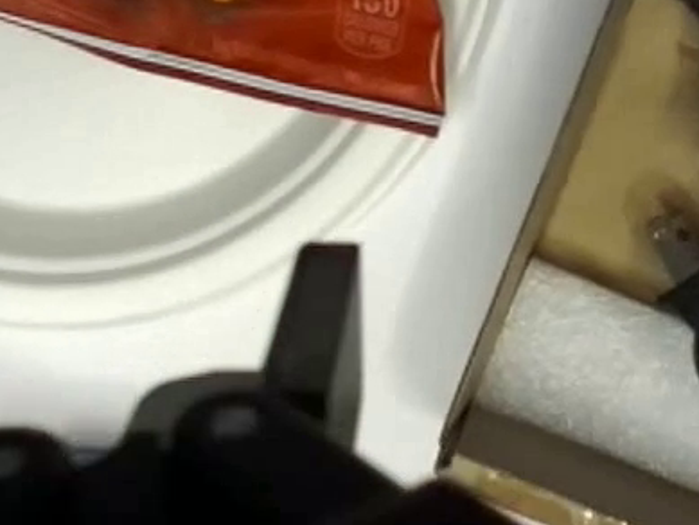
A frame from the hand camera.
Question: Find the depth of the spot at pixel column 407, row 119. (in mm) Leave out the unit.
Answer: 314

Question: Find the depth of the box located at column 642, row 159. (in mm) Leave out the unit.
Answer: 330

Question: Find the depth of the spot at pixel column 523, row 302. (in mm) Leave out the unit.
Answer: 335

